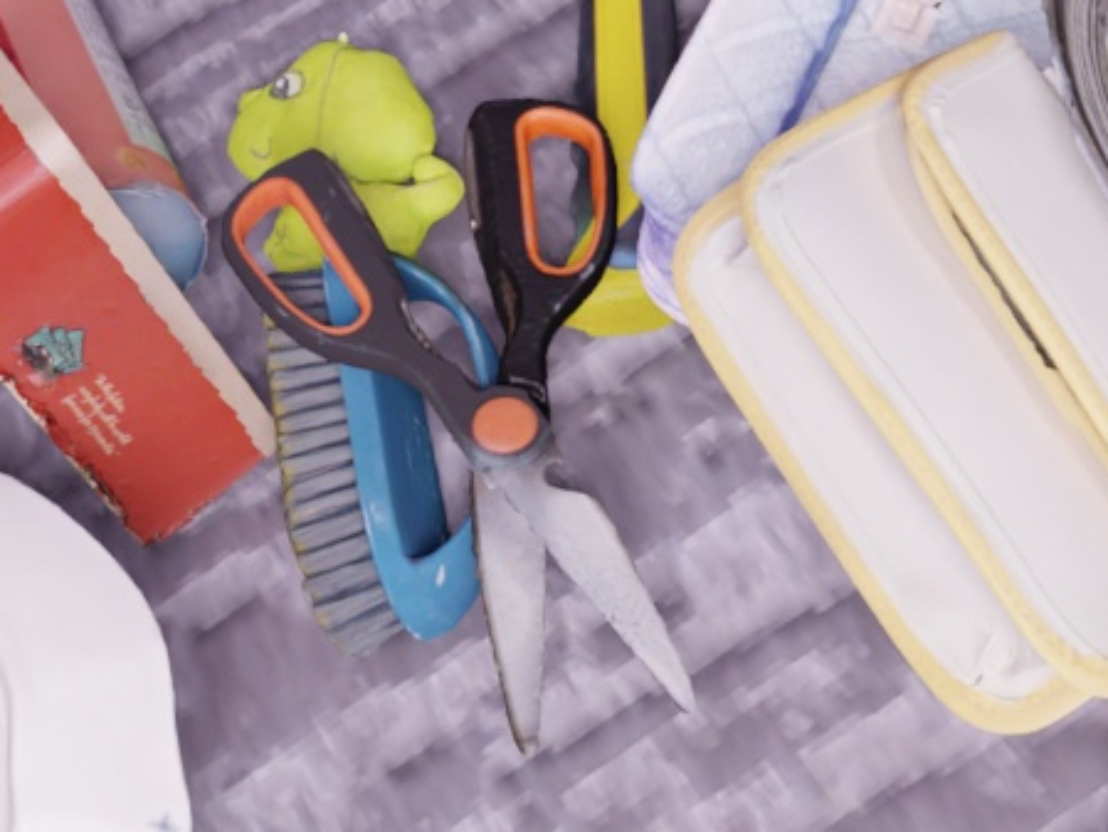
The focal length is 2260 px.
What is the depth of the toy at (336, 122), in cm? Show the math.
Edge pixels: (324, 40), (410, 259)
Actual span ≈ 8.1 cm
Span in pixels = √((410 − 324)² + (259 − 40)²) = 235 px
Distance = focal length × actual span ÷ span in pixels = 2260 × 8.1 ÷ 235 = 77.9 cm
